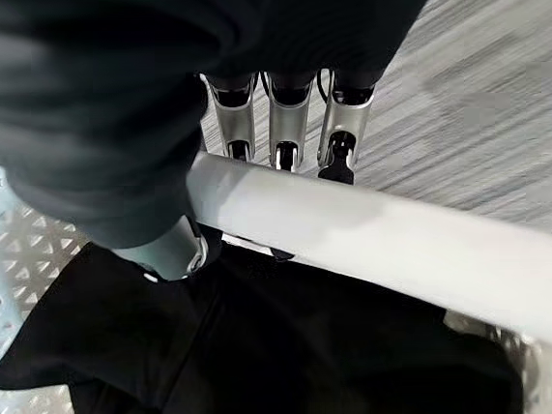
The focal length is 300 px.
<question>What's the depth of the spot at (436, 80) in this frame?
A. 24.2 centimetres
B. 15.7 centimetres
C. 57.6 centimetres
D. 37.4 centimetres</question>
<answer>C</answer>
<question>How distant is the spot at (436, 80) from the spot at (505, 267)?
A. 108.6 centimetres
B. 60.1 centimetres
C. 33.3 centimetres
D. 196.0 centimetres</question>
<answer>B</answer>
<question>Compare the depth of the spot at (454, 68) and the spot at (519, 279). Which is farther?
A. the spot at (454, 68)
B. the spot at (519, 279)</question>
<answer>A</answer>
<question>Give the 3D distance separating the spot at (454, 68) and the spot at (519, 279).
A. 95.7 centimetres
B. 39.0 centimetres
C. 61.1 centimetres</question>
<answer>C</answer>
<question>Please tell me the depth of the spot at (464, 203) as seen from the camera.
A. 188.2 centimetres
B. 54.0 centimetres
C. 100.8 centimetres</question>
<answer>B</answer>
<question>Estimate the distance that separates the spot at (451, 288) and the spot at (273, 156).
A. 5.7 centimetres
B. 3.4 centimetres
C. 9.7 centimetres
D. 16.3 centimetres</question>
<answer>C</answer>
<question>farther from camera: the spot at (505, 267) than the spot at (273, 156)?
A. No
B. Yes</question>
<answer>A</answer>
